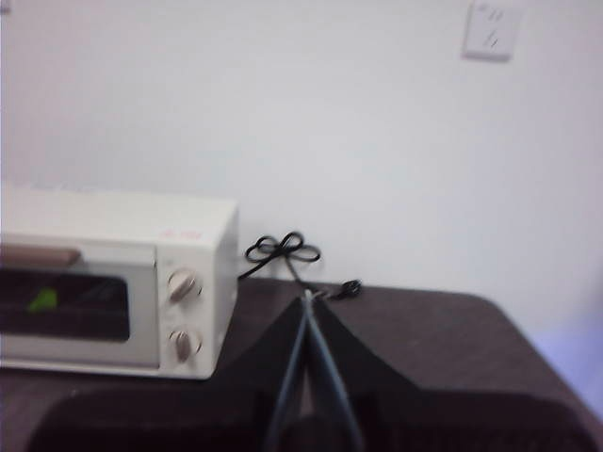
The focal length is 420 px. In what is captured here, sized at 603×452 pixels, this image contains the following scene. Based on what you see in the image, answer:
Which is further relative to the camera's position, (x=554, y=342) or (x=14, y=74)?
(x=554, y=342)

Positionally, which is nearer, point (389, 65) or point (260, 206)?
point (389, 65)

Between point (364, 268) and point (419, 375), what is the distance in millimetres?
299

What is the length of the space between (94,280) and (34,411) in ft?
0.533

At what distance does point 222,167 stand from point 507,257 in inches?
24.20

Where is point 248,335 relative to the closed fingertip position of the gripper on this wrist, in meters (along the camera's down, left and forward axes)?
(0.149, 0.096, 0.534)

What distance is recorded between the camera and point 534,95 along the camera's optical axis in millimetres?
798

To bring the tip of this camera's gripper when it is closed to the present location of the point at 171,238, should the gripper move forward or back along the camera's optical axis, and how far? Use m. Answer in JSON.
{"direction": "forward", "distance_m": 0.344}

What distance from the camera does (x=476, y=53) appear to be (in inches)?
30.37

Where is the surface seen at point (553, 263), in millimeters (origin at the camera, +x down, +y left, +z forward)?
(82, -519, 907)

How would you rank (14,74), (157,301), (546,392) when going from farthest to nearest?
(14,74) > (546,392) > (157,301)

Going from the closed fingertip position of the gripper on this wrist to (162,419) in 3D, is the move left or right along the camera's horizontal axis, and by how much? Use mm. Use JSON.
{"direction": "left", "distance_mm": 18}

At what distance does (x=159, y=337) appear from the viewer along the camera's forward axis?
0.503 m

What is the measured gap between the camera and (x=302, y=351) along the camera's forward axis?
11.3 centimetres

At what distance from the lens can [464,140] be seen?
2.681ft

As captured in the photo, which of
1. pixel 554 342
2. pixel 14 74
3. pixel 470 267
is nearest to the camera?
pixel 14 74

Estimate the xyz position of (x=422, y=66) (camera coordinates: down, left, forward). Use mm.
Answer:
(-288, -206, 774)

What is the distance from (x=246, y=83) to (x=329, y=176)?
230mm

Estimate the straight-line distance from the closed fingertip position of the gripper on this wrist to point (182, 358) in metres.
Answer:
0.418

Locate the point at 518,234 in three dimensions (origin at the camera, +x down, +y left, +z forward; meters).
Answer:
(0.019, -0.433, 0.882)

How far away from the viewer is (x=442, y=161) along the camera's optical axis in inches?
32.57

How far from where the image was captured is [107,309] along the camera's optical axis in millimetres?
492

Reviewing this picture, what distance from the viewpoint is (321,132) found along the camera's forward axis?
0.801 meters

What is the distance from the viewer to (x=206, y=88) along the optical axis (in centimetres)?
77.3

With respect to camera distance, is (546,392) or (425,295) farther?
(425,295)

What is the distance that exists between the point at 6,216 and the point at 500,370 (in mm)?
705

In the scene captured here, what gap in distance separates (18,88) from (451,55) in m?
0.782
